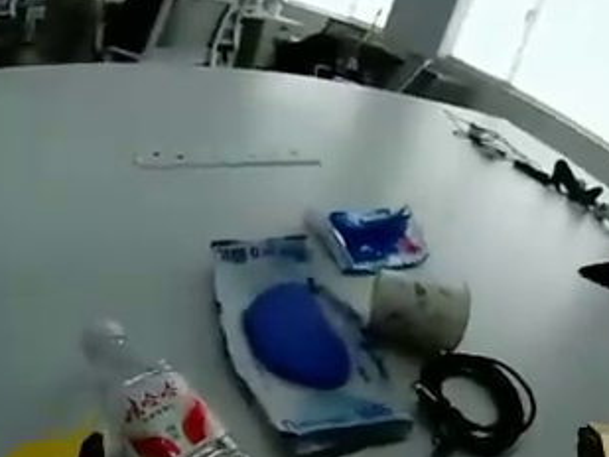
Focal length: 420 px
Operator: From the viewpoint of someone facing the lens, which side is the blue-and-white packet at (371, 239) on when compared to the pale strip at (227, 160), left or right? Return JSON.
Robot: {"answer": "left"}
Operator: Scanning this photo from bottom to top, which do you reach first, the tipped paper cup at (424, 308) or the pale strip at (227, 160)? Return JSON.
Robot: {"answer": "the tipped paper cup"}
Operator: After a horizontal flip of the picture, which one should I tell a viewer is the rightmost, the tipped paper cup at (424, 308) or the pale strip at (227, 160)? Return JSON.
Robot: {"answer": "the pale strip"}
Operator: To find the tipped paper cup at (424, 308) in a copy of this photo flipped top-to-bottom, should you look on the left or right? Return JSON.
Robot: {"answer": "right"}
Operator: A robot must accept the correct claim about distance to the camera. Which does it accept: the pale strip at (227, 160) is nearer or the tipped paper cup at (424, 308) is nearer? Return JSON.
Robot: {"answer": "the tipped paper cup is nearer"}
